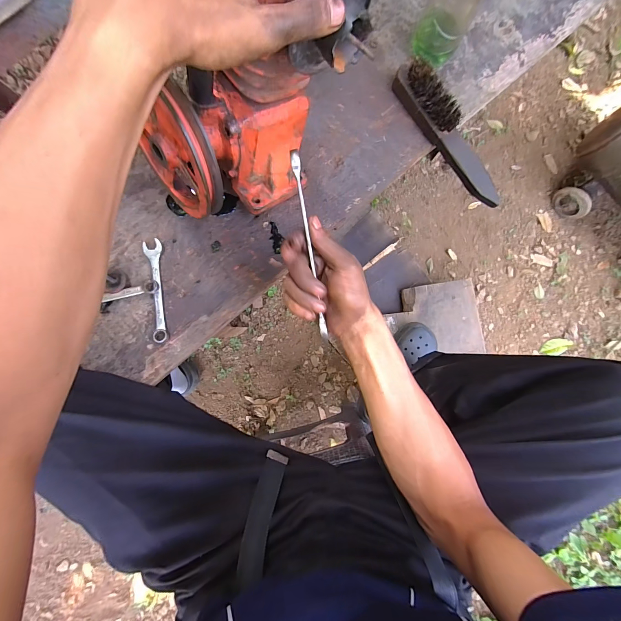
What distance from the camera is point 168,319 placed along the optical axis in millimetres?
425

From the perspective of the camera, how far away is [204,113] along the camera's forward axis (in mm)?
293

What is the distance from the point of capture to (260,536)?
0.365 m

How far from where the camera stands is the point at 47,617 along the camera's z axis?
2.550 feet

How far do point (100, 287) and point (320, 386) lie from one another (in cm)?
73.6

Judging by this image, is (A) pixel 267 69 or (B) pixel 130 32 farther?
(A) pixel 267 69

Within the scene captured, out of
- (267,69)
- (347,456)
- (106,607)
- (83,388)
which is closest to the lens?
(267,69)

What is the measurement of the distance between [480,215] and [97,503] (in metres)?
1.047

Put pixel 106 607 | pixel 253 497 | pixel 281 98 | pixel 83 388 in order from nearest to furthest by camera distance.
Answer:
pixel 281 98 < pixel 83 388 < pixel 253 497 < pixel 106 607

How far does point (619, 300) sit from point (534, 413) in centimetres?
83.2

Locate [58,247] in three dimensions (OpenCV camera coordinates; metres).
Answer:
(-0.121, -0.030, 0.145)

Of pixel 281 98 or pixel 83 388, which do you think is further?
pixel 83 388

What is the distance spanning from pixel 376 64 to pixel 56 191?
19.13 inches

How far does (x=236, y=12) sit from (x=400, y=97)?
1.163 feet

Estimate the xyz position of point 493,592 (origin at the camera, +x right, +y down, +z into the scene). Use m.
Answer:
(0.148, 0.228, 0.245)

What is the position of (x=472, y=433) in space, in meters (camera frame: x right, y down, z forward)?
(0.222, 0.169, 0.416)

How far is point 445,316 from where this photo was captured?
0.809 metres

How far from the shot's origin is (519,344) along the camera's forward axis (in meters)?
0.890

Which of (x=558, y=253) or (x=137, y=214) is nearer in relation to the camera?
(x=137, y=214)

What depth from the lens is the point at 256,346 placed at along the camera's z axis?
2.811 ft

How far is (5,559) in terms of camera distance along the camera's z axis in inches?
5.05

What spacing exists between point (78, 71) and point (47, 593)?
120.4cm

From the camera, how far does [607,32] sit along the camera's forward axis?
0.891m
